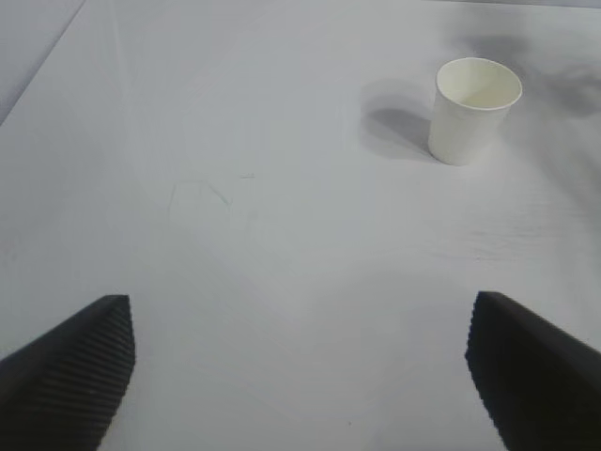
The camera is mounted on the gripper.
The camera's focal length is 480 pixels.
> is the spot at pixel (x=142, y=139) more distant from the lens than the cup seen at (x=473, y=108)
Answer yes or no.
Yes
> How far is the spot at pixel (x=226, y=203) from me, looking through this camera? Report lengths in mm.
460 millimeters
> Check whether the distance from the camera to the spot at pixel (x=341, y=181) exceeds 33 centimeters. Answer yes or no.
Yes
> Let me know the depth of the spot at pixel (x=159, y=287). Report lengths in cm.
40.6 centimeters
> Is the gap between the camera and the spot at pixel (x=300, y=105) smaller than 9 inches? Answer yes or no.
No
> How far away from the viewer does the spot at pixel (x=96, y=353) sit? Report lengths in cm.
10.3 centimeters
